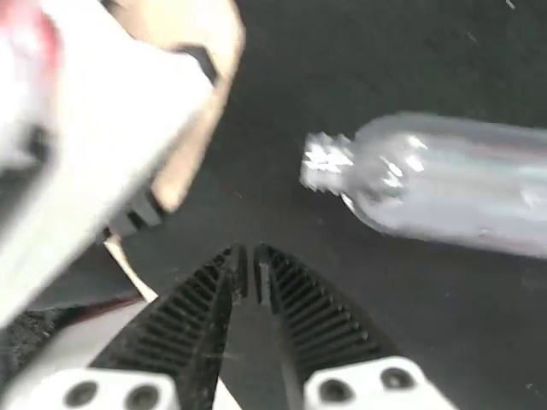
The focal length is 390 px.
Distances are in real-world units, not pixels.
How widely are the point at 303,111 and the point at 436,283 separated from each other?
4.06 inches

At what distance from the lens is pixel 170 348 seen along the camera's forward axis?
0.09 metres

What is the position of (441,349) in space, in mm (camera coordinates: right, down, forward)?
(89, 77, 200)

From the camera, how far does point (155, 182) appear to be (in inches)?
6.60

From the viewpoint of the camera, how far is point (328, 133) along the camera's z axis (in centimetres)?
15.3

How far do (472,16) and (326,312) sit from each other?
0.369 ft

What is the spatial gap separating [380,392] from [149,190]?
12.8 cm

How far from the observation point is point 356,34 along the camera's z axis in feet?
0.45

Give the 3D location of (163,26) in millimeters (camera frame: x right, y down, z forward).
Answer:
(-38, -63, 141)

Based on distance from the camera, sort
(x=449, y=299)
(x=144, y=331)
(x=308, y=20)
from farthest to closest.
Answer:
(x=449, y=299)
(x=308, y=20)
(x=144, y=331)

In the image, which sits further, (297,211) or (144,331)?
(297,211)

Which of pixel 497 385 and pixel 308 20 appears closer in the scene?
pixel 308 20

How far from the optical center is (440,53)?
0.455 ft

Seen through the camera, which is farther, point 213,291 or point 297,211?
point 297,211

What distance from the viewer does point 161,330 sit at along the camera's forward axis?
0.09 meters

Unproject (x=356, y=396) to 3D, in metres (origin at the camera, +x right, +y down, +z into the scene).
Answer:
(0.016, 0.036, 0.072)

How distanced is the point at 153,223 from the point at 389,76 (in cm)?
11.6

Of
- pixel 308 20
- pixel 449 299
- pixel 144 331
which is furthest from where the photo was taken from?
pixel 449 299

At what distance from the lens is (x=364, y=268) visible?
18.0 centimetres

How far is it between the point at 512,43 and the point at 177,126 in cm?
12.4

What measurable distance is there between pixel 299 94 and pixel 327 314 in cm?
8.5

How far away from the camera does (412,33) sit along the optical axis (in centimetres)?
13.6

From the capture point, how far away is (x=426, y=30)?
136mm
